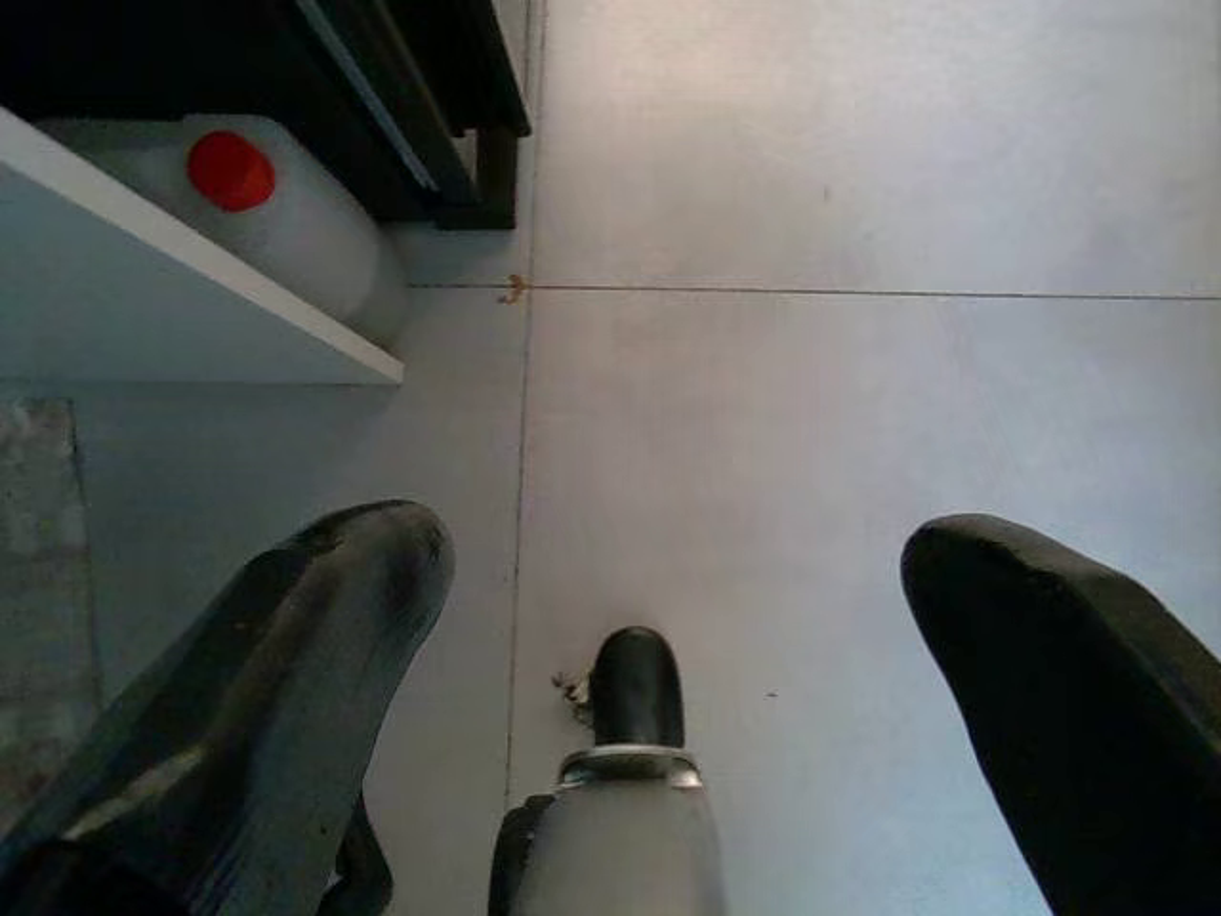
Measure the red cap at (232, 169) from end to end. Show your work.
True size ≈ 4.1 cm
Edge pixels: (205, 197), (255, 147)
Size in pixels = sqrt((255 - 205)^2 + (197 - 147)^2) = 71 px
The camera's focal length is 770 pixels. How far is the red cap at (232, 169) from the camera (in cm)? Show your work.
Depth = focal length * true size / size in pixels = 770 * 4.1 / 71 = 44.5 cm
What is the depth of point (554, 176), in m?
0.68
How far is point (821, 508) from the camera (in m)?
0.64
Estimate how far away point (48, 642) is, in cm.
67.3
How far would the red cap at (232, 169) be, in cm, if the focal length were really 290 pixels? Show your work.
Depth = focal length * true size / size in pixels = 290 * 4.1 / 71 = 16.7 cm
